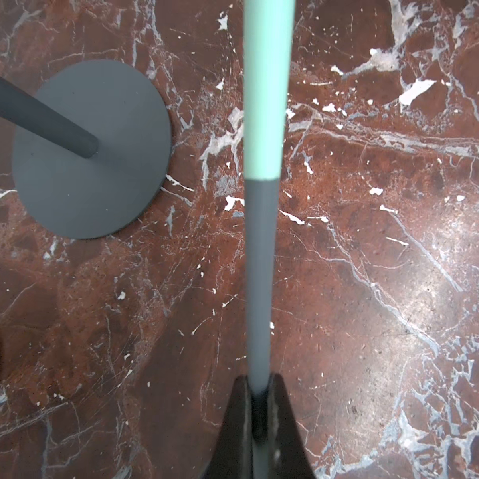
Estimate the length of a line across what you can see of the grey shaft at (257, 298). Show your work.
Actual size ≈ 6.1 cm
Endpoints: (253, 395), (262, 181)
Size in pixels = √((262 − 253)² + (395 − 181)²) = 214 px
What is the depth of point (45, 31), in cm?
23.8
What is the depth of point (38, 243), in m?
0.22
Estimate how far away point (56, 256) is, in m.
0.22
